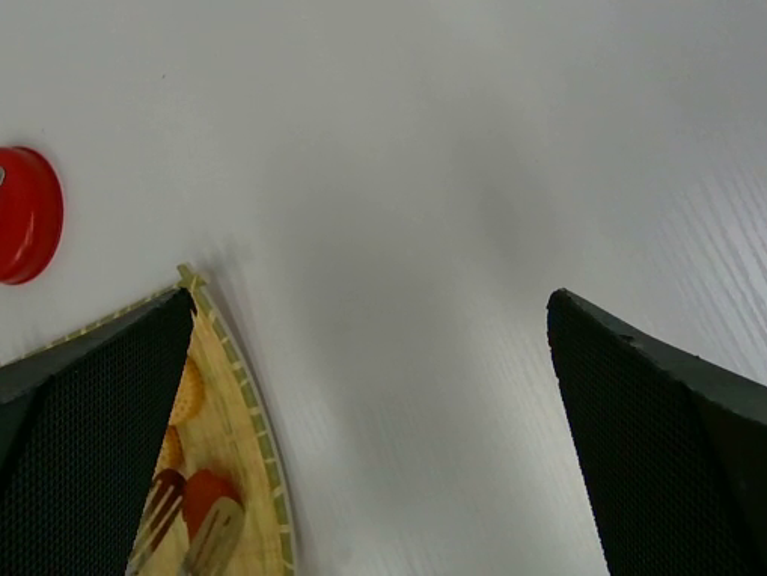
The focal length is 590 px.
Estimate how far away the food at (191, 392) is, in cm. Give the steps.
Physical size ≈ 3.4 cm
Edges: (183, 421), (198, 368)
Size in pixels = √((198 - 183)² + (421 - 368)²) = 55 px
Distance = focal length × physical size / size in pixels = 590 × 3.4 / 55 = 36.5 cm
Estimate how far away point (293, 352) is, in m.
0.364
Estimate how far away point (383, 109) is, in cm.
34.8
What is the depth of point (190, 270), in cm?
37.1
